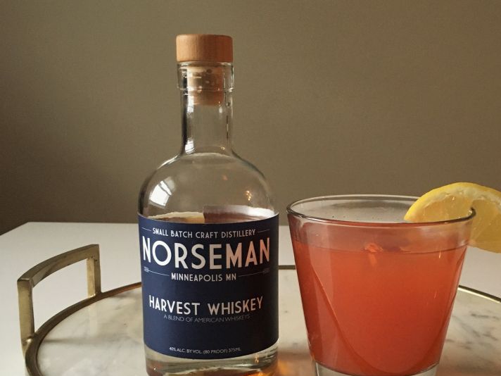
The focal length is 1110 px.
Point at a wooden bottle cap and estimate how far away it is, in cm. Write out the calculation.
Location: (204, 48)
Opposite edges: (176, 47), (231, 48)
Size in pixels = √((231 − 176)² + (48 − 47)²) = 55 px
True size ≈ 2.9 cm
Depth = focal length × true size ÷ size in pixels = 1110 × 2.9 ÷ 55 = 58.5 cm
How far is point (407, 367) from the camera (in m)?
0.598
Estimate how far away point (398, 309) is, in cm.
59.0
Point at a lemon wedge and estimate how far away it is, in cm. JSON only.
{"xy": [486, 221], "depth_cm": 62.7}
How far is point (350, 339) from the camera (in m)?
0.597
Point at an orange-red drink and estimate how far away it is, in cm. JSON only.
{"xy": [374, 297], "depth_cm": 58.8}
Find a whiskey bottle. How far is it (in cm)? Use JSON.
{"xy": [209, 243], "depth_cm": 59.6}
